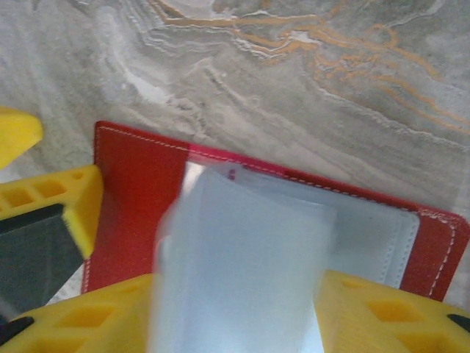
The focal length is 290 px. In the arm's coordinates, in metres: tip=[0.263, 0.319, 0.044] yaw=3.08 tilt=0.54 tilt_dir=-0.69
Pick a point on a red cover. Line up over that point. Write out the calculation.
Red cover: at (141, 163)
Going straight down, the gripper lands at: (259, 264)
Error right in the image ~ -0.063 m
Error up in the image ~ 0.037 m
Image right, in the arm's axes = (cos(yaw), sin(yaw)) = (cos(3.08), sin(3.08)) = (-0.998, 0.062)
Image up, in the arm's axes = (-sin(yaw), cos(yaw)) = (-0.062, -0.998)
Move = error right * image right + error up * image up = -0.063 * (-0.998, 0.062) + 0.037 * (-0.062, -0.998) = (0.061, -0.041) m
New position = tip + move = (0.263, 0.319) + (0.061, -0.041) = (0.324, 0.278) m
Distance to move = sqrt(0.061**2 + (-0.041)**2) = 0.073 m
Already lined up (within 0.02 m)? 0.073 >= 0.02, so no
